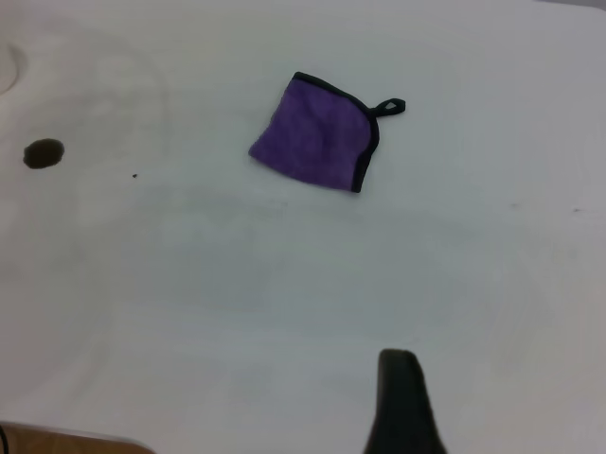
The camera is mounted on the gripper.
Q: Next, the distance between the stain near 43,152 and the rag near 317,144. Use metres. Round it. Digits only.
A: 0.28
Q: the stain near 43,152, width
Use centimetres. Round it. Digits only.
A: 4
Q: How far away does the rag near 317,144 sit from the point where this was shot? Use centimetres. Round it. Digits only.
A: 59
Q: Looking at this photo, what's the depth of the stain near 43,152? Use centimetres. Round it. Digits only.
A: 59
